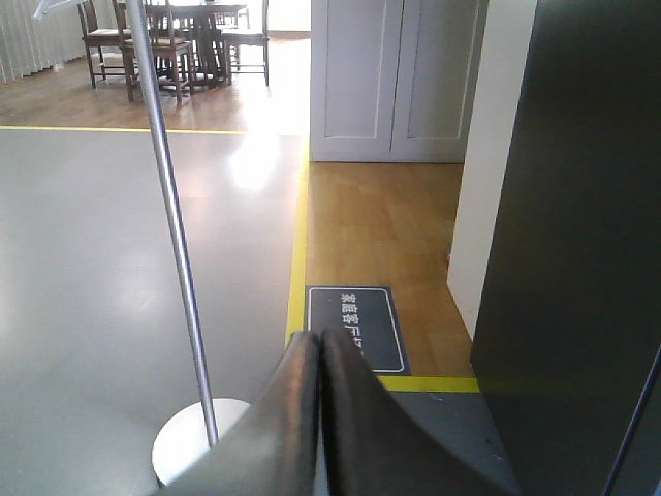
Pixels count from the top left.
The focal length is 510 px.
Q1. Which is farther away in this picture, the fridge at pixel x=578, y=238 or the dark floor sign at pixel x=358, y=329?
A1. The dark floor sign.

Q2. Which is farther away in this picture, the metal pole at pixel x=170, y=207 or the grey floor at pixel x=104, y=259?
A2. The grey floor.

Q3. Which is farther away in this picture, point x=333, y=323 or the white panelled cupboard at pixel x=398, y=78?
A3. The white panelled cupboard at pixel x=398, y=78.

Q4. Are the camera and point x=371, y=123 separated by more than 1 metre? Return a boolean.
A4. True

